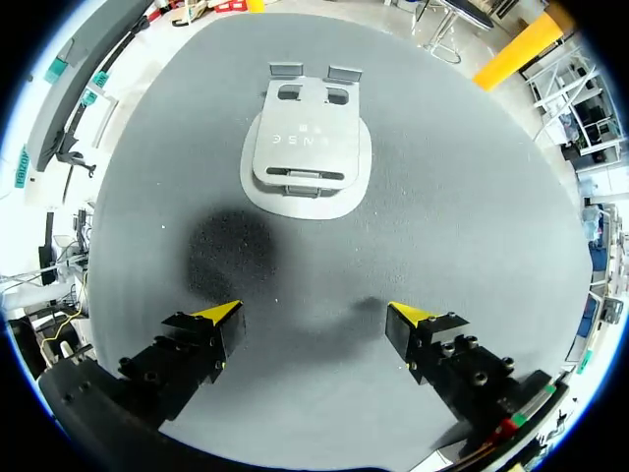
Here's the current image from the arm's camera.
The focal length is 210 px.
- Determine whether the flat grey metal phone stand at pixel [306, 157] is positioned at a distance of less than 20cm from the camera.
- yes
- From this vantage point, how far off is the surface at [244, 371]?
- 12.3cm
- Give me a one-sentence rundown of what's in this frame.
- A fisheye view of two black gripper fingers with yellow tips over a grey table holding a grey metal folding stand, with a cluttered workspace around the edges.
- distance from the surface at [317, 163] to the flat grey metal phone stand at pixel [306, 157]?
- 0.7cm
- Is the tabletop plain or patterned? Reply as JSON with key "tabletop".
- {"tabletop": "plain"}
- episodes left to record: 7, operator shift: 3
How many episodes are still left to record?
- There are 7 episodes left to record.
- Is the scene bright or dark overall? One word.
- Bright
